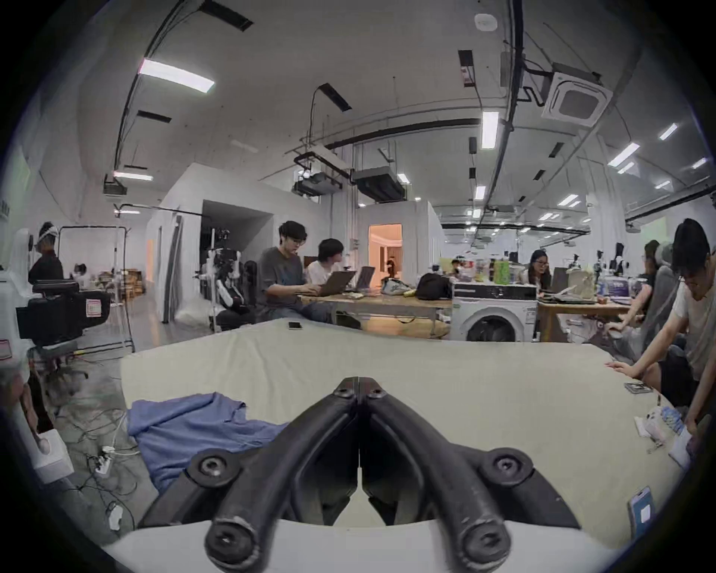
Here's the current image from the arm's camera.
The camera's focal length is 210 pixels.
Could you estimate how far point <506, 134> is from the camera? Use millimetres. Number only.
2685

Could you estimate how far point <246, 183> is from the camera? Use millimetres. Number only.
4248

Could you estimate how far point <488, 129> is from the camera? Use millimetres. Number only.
2511

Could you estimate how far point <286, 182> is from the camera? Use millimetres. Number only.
5816

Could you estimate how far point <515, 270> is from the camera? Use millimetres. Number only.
1155

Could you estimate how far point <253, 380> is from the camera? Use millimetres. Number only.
565

